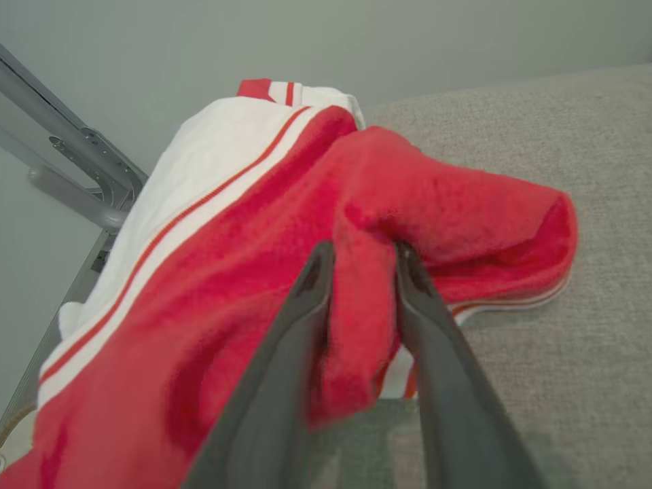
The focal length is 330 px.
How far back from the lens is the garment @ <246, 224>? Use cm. 13.4 centimetres
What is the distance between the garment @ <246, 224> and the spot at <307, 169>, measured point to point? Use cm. 3.5 centimetres
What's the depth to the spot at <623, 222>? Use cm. 11.8 centimetres
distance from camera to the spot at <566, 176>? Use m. 0.138 metres
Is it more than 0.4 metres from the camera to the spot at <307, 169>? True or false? false
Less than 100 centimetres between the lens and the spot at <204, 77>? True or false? true
